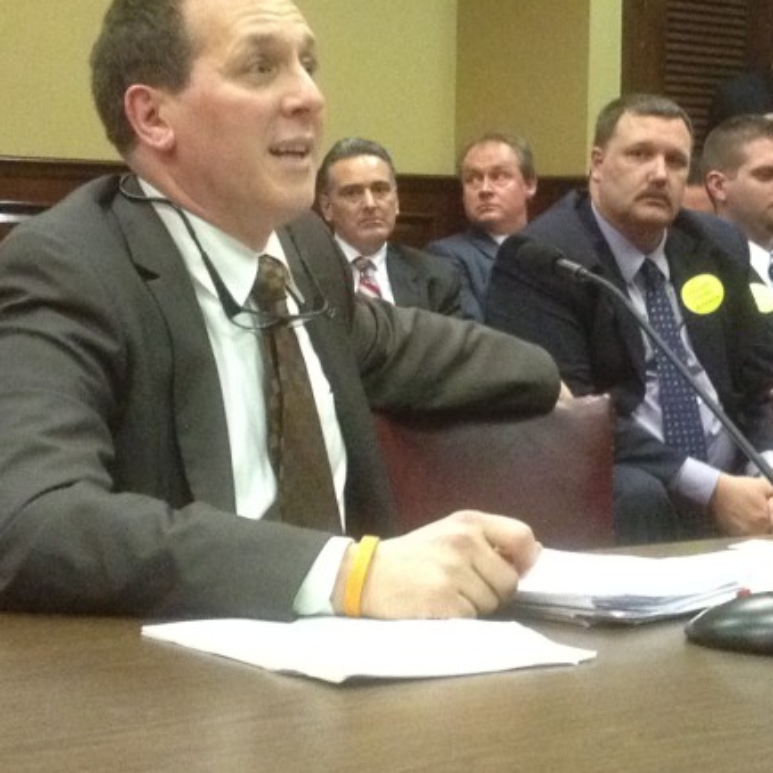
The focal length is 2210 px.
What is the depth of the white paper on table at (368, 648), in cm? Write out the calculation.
Edges: (191, 650), (596, 653)
Real span ≈ 27.9 cm
Span in the image = √((596 − 191)² + (653 − 650)²) = 405 px
Depth = focal length × real span / span in the image = 2210 × 27.9 / 405 = 152.2 cm
